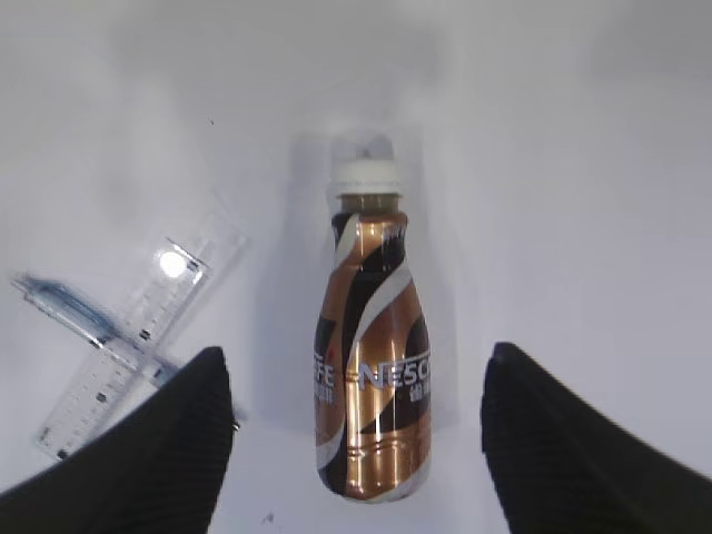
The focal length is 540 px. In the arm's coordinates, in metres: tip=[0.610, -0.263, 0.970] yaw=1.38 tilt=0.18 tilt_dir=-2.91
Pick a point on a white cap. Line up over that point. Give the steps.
White cap: at (364, 169)
Going straight down, the gripper lands at: (369, 225)
Error right in the image ≈ -0.003 m
Error up in the image ≈ 0.025 m
Image right, in the arm's axes = (cos(yaw), sin(yaw)) = (cos(1.38), sin(1.38)) = (0.190, 0.982)
Image up, in the arm's axes = (-sin(yaw), cos(yaw)) = (-0.982, 0.190)
Move = error right × image right + error up × image up = -0.003 × (0.190, 0.982) + 0.025 × (-0.982, 0.190) = (-0.025, 0.002) m
Target = tip + move = (0.610, -0.263) + (-0.025, 0.002) = (0.585, -0.261) m
Length of the move = √((-0.025)² + 0.002²) = 0.025 m
Lined up already (within 0.02 m)? 0.025 ≥ 0.02, so no
